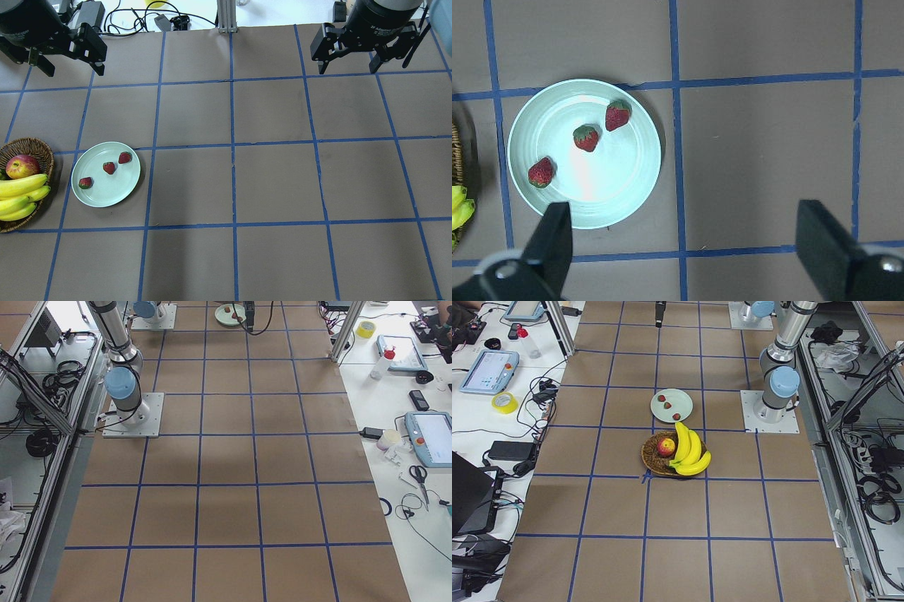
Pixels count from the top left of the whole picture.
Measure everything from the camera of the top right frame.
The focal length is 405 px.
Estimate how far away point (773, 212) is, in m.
0.554
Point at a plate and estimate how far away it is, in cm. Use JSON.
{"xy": [617, 189], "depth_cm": 54.5}
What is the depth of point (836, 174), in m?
0.547
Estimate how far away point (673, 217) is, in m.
0.556
